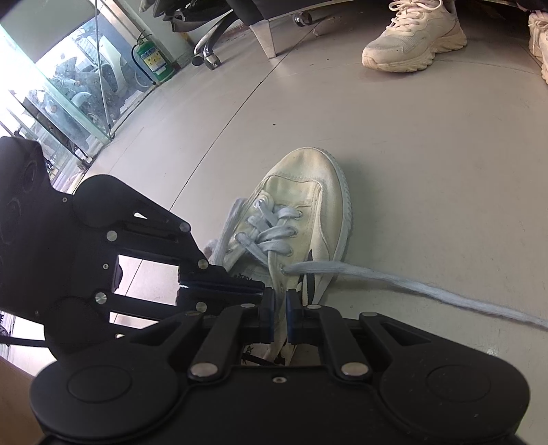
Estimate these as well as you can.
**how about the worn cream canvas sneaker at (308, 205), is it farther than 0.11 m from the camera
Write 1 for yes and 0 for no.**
1

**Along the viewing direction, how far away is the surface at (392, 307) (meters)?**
0.165 m

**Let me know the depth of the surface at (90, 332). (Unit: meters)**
0.103 m

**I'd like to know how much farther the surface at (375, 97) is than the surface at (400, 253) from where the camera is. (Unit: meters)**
0.110 m

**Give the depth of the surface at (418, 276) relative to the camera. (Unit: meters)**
0.166 m

